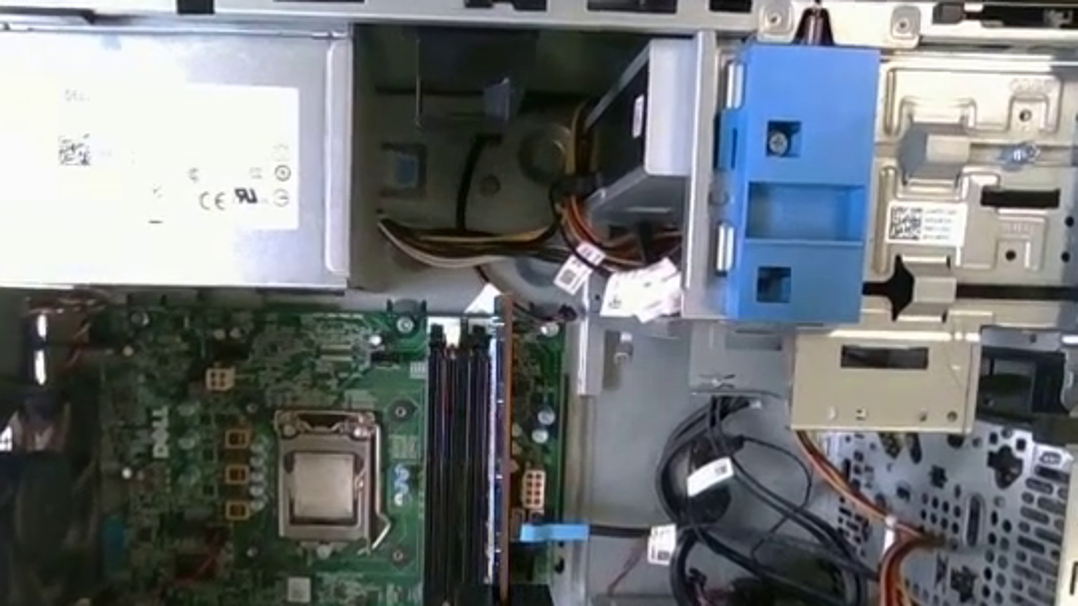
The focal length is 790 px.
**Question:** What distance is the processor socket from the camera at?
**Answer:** I'd say 15.5 in.

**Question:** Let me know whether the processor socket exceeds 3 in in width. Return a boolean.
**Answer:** false

